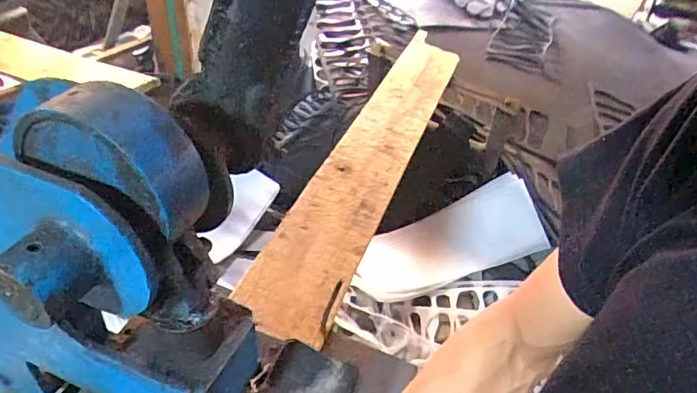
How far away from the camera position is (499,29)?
2541 millimetres

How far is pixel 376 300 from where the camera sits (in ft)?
5.11

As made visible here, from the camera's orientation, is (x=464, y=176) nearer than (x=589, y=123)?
Yes

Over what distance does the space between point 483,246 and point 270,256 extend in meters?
0.95

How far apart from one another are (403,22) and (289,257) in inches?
70.46

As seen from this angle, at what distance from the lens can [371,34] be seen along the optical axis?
2.22 meters

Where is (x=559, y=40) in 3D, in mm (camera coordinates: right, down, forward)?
(1018, -750, 2443)

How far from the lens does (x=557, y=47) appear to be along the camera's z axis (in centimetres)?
240.5

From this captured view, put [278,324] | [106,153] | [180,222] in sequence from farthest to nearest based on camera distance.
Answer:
[278,324]
[180,222]
[106,153]

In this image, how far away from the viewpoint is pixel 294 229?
991 mm

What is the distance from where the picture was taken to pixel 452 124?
1718 mm

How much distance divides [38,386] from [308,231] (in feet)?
1.65

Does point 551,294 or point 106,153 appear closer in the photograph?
point 106,153

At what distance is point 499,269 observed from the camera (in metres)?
1.65

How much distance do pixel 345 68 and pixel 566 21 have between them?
1.29m

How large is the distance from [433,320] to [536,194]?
0.64 m

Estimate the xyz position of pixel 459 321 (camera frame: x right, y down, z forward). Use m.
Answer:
(0.335, 0.377, 1.530)

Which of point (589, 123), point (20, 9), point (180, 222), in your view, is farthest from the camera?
point (589, 123)

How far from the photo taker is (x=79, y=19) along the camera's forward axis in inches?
74.32

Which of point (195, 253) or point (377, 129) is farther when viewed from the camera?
point (377, 129)

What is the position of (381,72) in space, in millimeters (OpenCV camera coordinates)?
(136, -509, 2087)

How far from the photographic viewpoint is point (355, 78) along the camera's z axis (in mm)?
2002

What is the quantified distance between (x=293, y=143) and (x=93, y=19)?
0.83 metres
